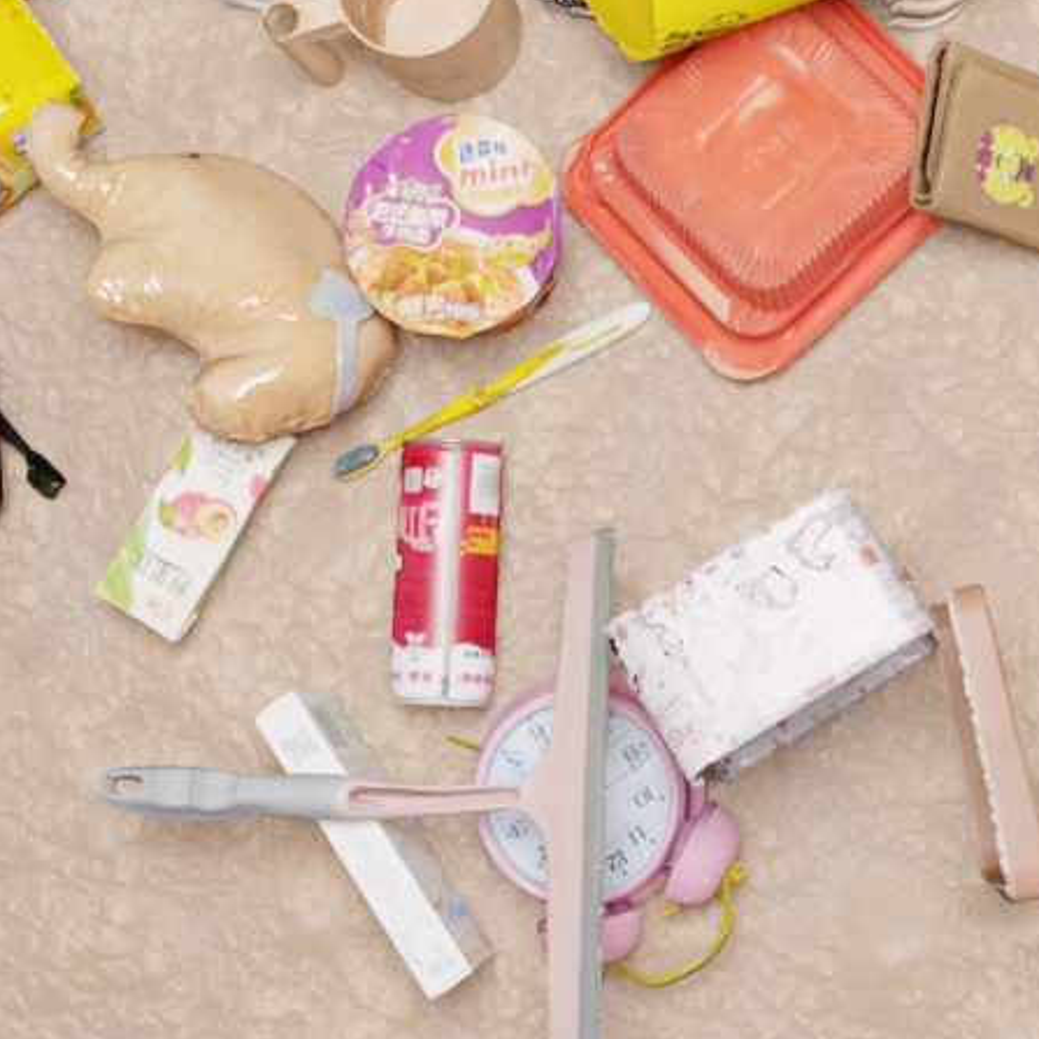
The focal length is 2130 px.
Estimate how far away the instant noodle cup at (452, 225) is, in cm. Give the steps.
Edges: (462, 112), (462, 339)
Actual span ≈ 11.7 cm
Span in the image = 339 - 112 = 227 px
Depth = focal length * actual span / span in the image = 2130 * 11.7 / 227 = 109.8 cm
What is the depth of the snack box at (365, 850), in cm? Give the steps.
Edges: (286, 693), (465, 981)
Actual span ≈ 16.7 cm
Span in the image = sqrt((465 - 286)^2 + (981 - 693)^2) = 339 px
Depth = focal length * actual span / span in the image = 2130 * 16.7 / 339 = 104.9 cm
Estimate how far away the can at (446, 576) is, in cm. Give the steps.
Edges: (451, 441), (441, 708)
Actual span ≈ 13.6 cm
Span in the image = sqrt((451 - 441)^2 + (708 - 441)^2) = 267 px
Depth = focal length * actual span / span in the image = 2130 * 13.6 / 267 = 108.5 cm
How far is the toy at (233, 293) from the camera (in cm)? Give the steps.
Edges: (48, 104), (333, 422)
Actual span ≈ 22.2 cm
Span in the image = sqrt((333 - 48)^2 + (422 - 104)^2) = 427 px
Depth = focal length * actual span / span in the image = 2130 * 22.2 / 427 = 110.7 cm
